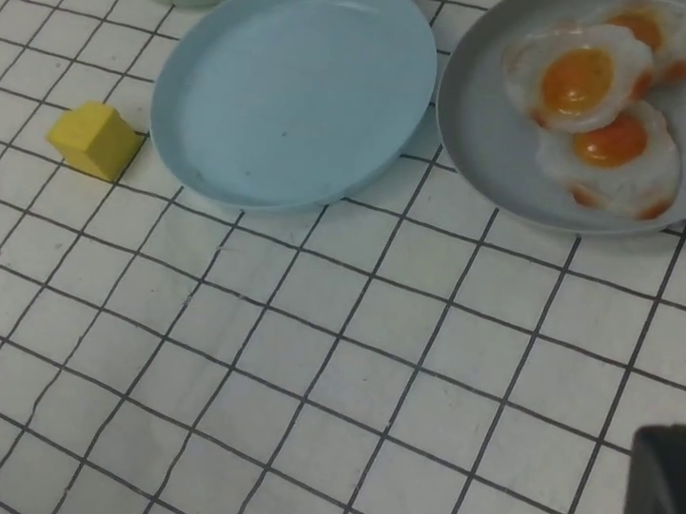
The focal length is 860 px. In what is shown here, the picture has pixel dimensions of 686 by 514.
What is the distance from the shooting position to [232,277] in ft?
1.66

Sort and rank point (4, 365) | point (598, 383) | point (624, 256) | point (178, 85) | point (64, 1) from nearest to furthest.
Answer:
1. point (598, 383)
2. point (624, 256)
3. point (4, 365)
4. point (178, 85)
5. point (64, 1)

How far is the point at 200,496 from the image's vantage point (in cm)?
44.2

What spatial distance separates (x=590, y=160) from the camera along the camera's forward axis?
0.47 metres

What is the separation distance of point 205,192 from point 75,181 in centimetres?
10.9

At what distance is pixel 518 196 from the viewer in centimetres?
47.7

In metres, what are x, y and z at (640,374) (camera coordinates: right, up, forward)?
(0.144, -0.057, 0.416)

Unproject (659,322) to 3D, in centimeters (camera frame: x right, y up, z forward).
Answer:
(15.7, -3.3, 42.6)

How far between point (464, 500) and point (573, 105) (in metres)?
0.22

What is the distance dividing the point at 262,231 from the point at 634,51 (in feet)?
0.76

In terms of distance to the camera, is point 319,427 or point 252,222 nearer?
point 319,427

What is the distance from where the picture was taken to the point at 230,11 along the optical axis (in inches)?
23.44

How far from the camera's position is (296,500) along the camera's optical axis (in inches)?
16.87

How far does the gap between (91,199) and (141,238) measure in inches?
2.12

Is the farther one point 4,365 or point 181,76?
point 181,76

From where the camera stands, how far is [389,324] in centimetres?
46.4

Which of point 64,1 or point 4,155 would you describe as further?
point 64,1

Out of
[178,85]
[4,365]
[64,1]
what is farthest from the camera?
[64,1]

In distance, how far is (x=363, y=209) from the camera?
50.4 centimetres

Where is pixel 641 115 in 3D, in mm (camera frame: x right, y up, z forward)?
(164, 78, 477)

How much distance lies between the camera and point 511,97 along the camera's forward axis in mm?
509

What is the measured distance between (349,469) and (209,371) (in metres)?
0.10

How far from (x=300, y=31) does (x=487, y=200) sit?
0.20 meters
